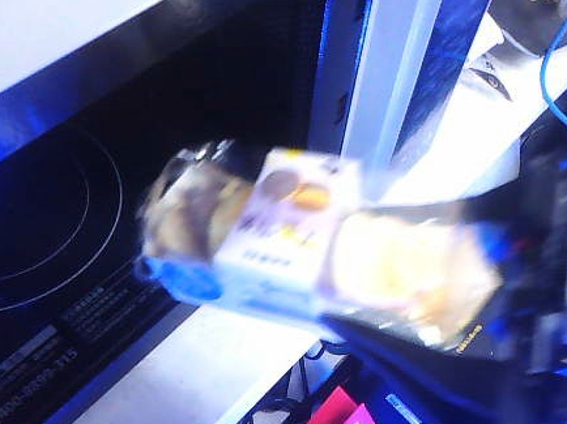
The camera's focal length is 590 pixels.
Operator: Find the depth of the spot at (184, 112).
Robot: 45.2 centimetres
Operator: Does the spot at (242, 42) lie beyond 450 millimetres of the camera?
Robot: No
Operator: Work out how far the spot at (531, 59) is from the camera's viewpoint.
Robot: 59.3 centimetres
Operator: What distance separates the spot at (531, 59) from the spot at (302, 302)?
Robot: 46.1 centimetres
